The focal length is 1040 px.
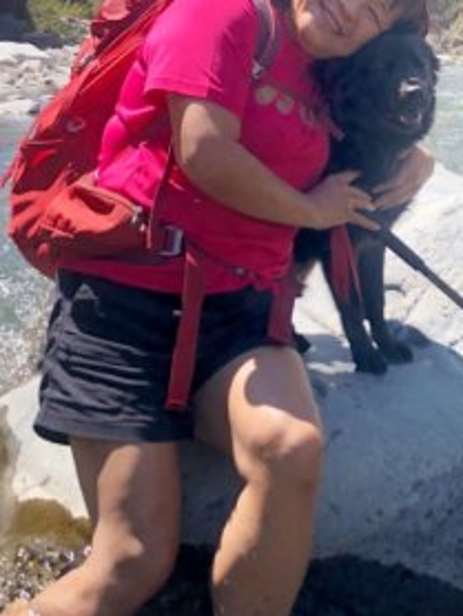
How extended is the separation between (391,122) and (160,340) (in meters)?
0.82

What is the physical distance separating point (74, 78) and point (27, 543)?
133 centimetres

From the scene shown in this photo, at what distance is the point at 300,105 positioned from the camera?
2.48m

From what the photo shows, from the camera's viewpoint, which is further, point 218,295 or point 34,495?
point 34,495

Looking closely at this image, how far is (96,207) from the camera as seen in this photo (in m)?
2.37

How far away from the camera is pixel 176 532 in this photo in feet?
7.91

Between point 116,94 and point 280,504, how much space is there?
39.5 inches

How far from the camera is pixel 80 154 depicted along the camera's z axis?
8.23 ft

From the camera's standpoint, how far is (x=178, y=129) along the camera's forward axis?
7.30 feet

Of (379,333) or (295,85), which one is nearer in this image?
(295,85)

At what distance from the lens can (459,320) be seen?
12.1 ft

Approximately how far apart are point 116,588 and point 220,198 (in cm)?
88

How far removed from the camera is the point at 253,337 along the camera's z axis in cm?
245

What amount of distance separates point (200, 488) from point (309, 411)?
57 centimetres

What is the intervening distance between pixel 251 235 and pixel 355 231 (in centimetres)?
67

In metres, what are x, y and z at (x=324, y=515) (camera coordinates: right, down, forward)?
(0.25, 0.54, 2.78)

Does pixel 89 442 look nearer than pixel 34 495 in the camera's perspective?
Yes

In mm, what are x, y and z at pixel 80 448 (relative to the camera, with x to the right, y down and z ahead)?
(-339, 316, 2438)

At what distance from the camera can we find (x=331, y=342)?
3563 millimetres

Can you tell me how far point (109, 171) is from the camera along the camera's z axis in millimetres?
2391

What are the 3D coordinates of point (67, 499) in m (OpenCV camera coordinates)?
(-0.45, 0.53, 3.02)
